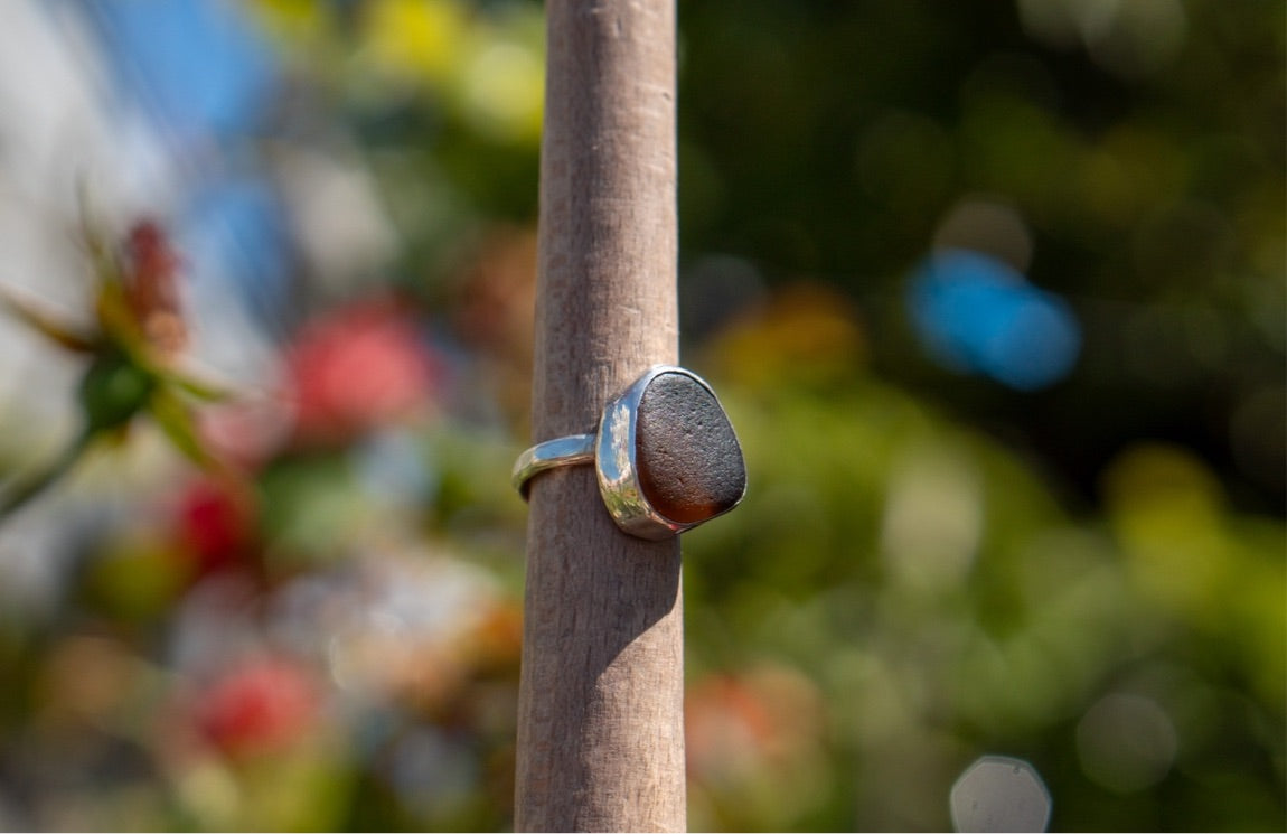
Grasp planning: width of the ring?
2 cm
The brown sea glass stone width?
1 cm
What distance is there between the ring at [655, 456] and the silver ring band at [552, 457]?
1 cm
